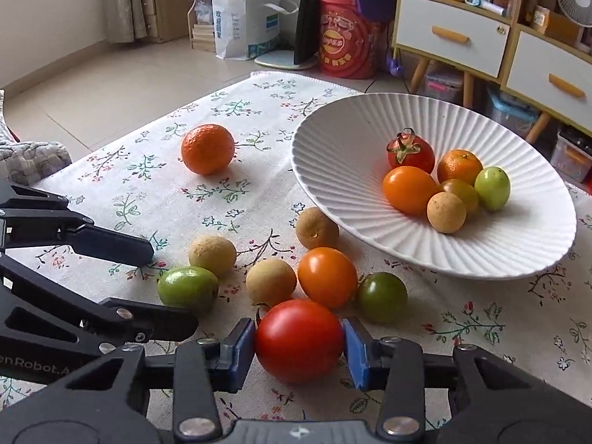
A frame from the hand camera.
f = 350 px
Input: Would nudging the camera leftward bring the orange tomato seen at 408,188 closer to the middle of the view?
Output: no
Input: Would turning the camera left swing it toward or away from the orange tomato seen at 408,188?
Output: away from
